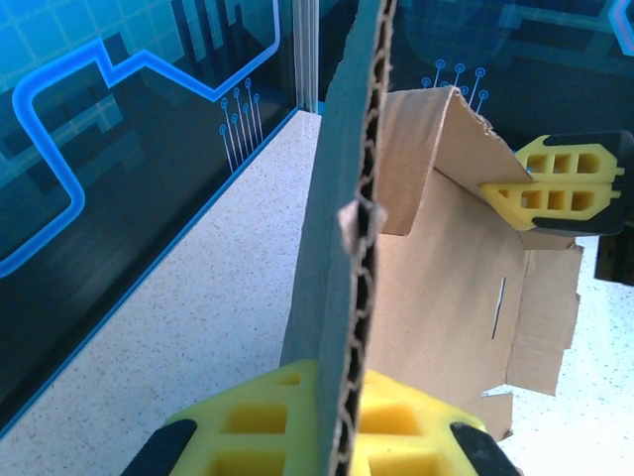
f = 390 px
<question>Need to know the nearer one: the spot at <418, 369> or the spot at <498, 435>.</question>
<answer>The spot at <418, 369>.</answer>
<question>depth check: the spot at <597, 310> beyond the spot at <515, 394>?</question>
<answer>Yes.</answer>
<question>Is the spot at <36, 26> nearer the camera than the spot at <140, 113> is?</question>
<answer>Yes.</answer>
